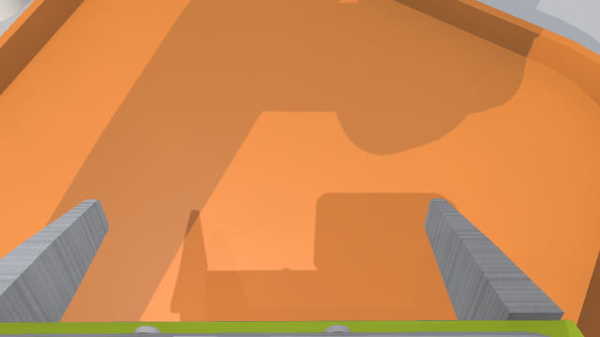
the tray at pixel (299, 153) approach depth from fingertips - 3 in
wrist-cam fingertip alignment to the spot at pixel (49, 54) - left: 5 in, up: 1 in
the tray side relative to gripper (left/right) - right
the spot at pixel (532, 109) lateral offset from jaws - right: 5 in
distance from fingertips to the spot at pixel (238, 197) - 3 in
